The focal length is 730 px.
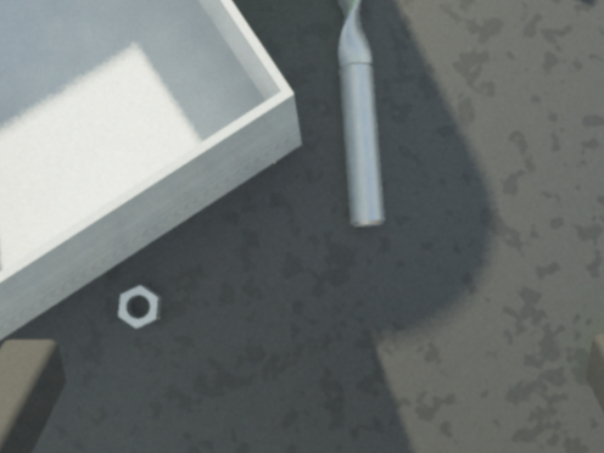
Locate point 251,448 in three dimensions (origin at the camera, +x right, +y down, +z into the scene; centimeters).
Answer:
(-1.8, 7.9, 26.0)

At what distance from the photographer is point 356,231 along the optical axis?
264 mm

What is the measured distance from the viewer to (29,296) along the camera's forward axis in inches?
8.98

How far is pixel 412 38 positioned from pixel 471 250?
0.268 feet

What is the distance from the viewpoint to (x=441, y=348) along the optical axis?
0.260 meters

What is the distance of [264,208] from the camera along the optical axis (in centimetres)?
26.5

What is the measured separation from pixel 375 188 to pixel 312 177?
0.026 meters

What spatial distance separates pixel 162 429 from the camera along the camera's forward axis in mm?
261

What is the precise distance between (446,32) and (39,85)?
149mm

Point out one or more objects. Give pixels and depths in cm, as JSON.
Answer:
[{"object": "nut", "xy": [127, 306], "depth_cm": 25.9}]

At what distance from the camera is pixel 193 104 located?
0.266m

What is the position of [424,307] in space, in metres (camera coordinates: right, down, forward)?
(0.044, 0.029, 0.261)

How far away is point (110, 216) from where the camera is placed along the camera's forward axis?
0.644 ft

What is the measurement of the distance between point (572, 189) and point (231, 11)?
0.471ft

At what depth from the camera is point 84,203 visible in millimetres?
264
